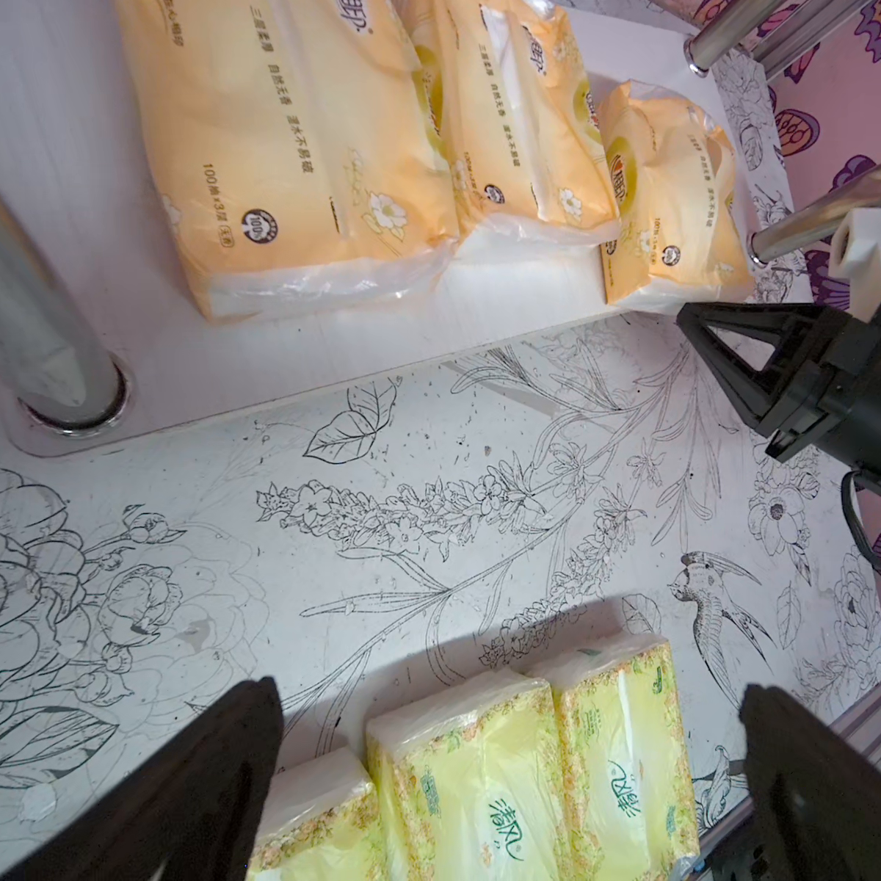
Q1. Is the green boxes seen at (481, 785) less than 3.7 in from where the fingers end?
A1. no

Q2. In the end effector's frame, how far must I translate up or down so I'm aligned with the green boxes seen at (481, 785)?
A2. 6.8 in down

